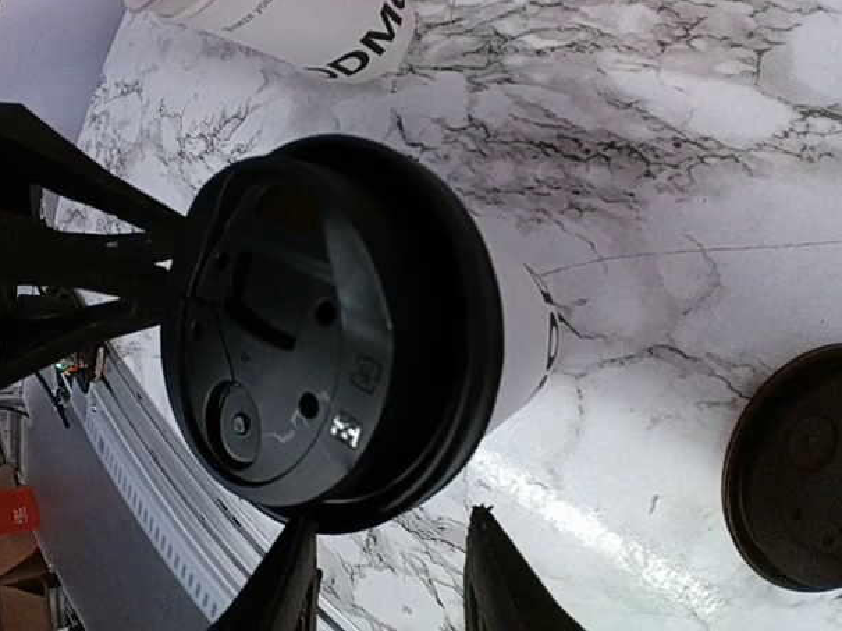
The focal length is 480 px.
Operator: Next target the round black plastic lid at 781,488: what gripper-frame move gets the fingertips there?
(1) 4.9 inches right; 0.6 inches down; 0.3 inches forward
(2) 4.9 inches left; 0.6 inches down; 0.3 inches forward
Robot: 1
Operator: How do I reposition the tool tip sideways and up or down so it's aimed at the lidless white cup at 336,18?
(1) 0.9 inches right; 4.5 inches up
(2) 0.9 inches left; 4.5 inches up
(3) 0.9 inches right; 4.5 inches down
(4) 0.9 inches left; 4.5 inches down
Robot: 2
Operator: Given the gripper's current pointing direction, how far ahead of the fingertips is the lidless white cup at 336,18?
(1) 3.0 inches
(2) 6.2 inches
(3) 1.4 inches
(4) 0.7 inches
Robot: 2
